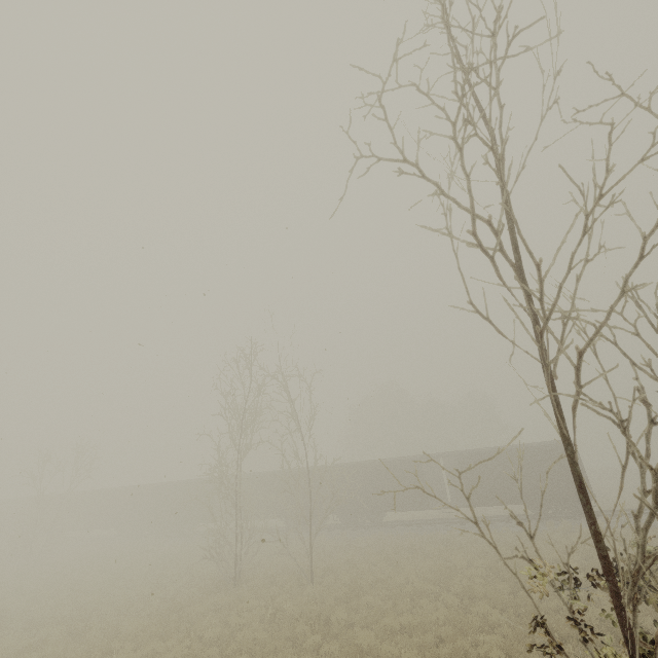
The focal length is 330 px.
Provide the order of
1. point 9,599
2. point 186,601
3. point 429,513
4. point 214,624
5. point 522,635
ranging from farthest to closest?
1. point 429,513
2. point 9,599
3. point 186,601
4. point 214,624
5. point 522,635

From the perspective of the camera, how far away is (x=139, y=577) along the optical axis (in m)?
20.1

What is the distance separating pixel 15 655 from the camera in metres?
11.3

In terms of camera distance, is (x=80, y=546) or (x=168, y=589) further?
(x=80, y=546)

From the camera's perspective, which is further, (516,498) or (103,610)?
(516,498)

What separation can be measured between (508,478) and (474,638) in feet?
54.4

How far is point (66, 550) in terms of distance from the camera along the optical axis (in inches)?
1230

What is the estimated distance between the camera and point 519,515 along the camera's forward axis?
2458cm

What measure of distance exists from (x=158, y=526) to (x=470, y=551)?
29.6 meters

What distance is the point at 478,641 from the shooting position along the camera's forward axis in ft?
31.9

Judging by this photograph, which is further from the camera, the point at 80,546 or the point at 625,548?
the point at 80,546

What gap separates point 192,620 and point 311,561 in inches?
212

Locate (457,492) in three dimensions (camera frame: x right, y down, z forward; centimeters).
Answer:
(1066, 1365, 2739)

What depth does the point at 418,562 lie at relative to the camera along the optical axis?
17344 mm

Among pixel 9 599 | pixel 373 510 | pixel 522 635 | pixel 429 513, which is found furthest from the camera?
pixel 429 513

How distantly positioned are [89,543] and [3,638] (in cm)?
2739

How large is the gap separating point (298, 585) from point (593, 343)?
696 inches

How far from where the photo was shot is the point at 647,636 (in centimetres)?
445

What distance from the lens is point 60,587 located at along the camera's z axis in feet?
60.6

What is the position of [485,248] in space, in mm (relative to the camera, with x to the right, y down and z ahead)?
(1792, -922, 3760)

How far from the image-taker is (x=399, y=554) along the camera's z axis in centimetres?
1917

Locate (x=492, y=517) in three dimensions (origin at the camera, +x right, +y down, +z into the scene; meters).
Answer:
(12.51, 14.39, 25.09)
